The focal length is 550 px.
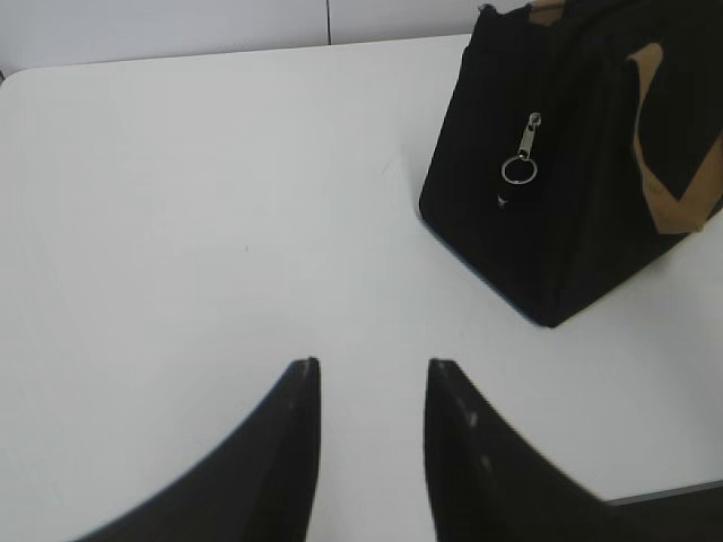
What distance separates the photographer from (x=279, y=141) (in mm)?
585

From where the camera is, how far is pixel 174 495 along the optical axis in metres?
0.071

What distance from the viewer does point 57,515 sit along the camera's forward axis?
0.343 m

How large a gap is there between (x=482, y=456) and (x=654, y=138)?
1.168 feet

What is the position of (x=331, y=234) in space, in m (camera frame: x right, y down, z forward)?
(-0.027, -0.016, 0.496)

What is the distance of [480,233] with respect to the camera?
44.8cm

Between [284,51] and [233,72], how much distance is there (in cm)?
7.5

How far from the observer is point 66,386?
0.401 metres

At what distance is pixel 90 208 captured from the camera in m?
0.523

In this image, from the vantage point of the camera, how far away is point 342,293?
0.453 metres

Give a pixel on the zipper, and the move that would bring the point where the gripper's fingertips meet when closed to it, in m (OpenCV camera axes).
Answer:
(524,149), offset (0.111, -0.103, 0.266)

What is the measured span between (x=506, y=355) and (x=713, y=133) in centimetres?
22.5

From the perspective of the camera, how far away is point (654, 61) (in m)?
0.329

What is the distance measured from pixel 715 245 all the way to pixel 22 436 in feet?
1.827

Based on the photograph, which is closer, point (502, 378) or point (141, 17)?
point (502, 378)

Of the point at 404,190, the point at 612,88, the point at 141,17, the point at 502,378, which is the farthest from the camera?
the point at 141,17

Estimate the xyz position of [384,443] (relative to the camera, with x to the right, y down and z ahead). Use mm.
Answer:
(15, 127, 370)
